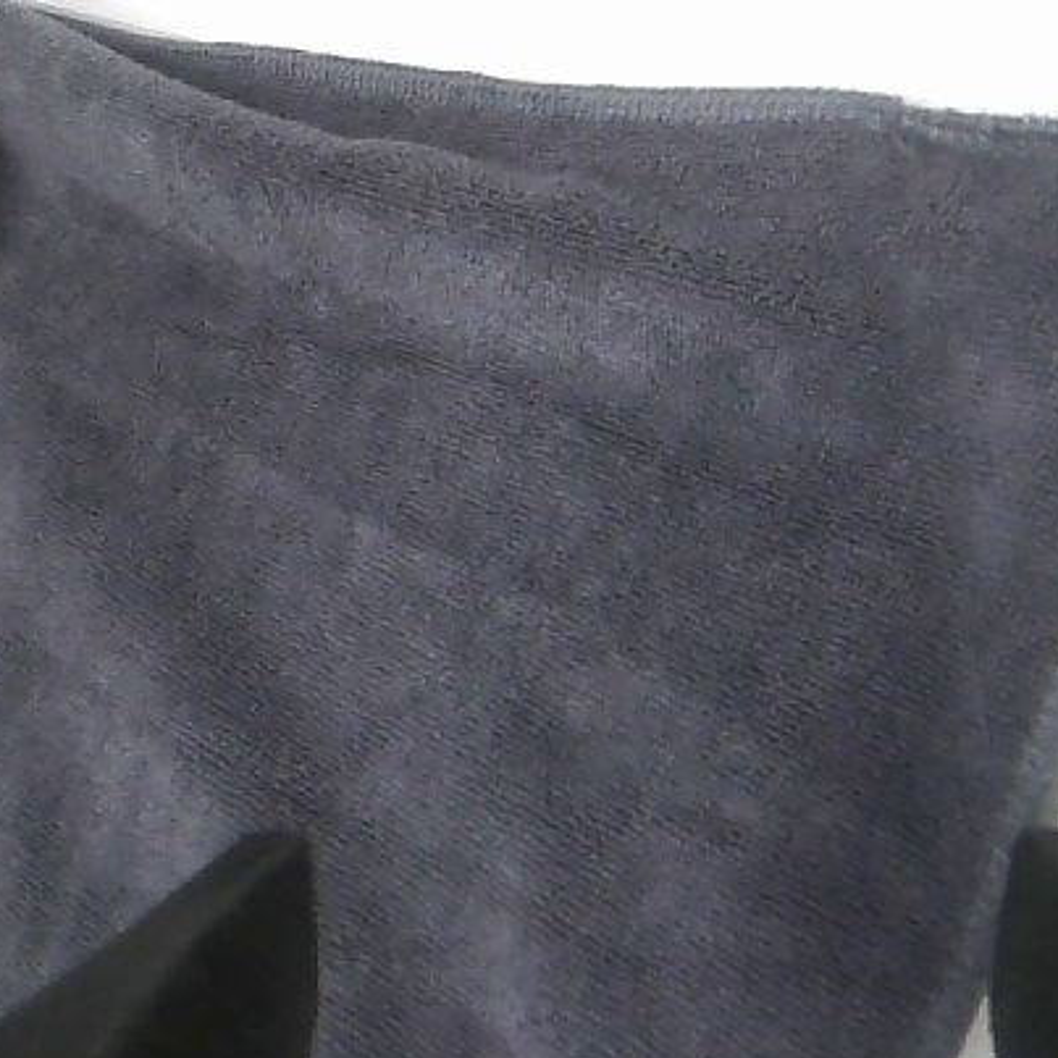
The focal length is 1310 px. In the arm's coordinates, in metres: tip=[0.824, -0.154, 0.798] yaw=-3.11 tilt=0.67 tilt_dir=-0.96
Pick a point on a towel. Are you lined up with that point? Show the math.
Towel: pixel (581, 505)
Spot straight below the gripper: (818, 897)
Error right in the picture ≈ -0.036 m
Error up in the picture ≈ 0.057 m
Picture right, in the arm's axes = (cos(yaw), sin(yaw)) = (cos(-3.11), sin(-3.11)) = (-1.000, -0.032)
Picture up, in the arm's axes = (-sin(yaw), cos(yaw)) = (0.032, -1.000)
Move = error right × picture right + error up × picture up = -0.036 × (-1.000, -0.032) + 0.057 × (0.032, -1.000) = (0.038, -0.056) m
Goal = tip + move = (0.824, -0.154) + (0.038, -0.056) = (0.862, -0.210) m
Distance to move = √(0.038² + (-0.056)²) = 0.068 m
Lined up (within 0.02 m)? 0.068 ≥ 0.02, so no
